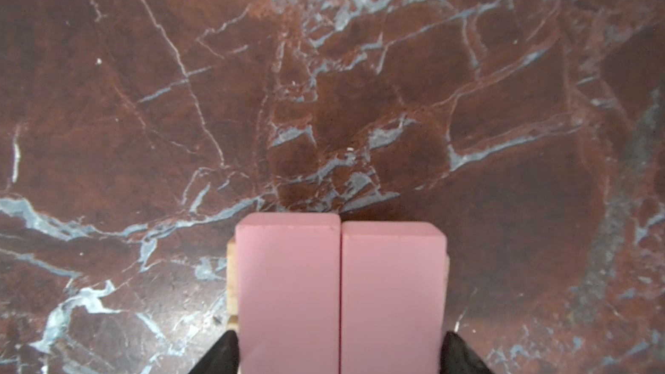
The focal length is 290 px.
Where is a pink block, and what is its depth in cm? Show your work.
Position in the image: (288, 246)
Opposite edges: (239, 321), (338, 322)
Apparent size = sqrt((338 - 239)**2 + (322 - 321)**2) = 99 px
True size ~ 2.9 cm
Distance = focal length * true size / apparent size = 290 * 2.9 / 99 = 8.5 cm
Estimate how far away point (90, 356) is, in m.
0.117
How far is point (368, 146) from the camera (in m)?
0.107
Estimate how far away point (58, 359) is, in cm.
11.7
